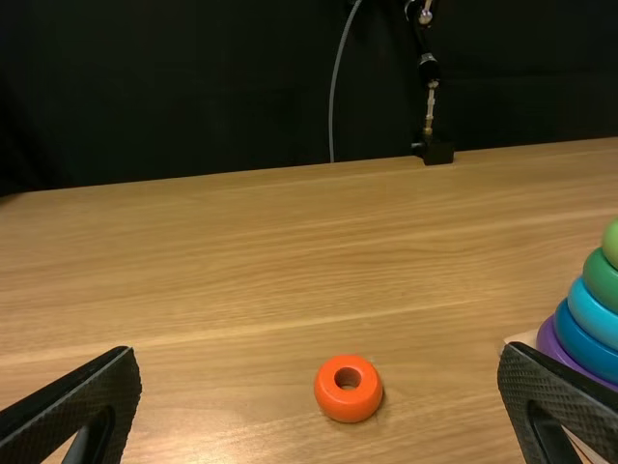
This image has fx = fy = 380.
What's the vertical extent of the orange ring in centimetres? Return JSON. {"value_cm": 2.1}
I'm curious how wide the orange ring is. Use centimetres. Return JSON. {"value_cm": 4.1}
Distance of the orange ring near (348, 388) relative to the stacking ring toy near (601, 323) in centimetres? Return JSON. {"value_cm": 14.9}
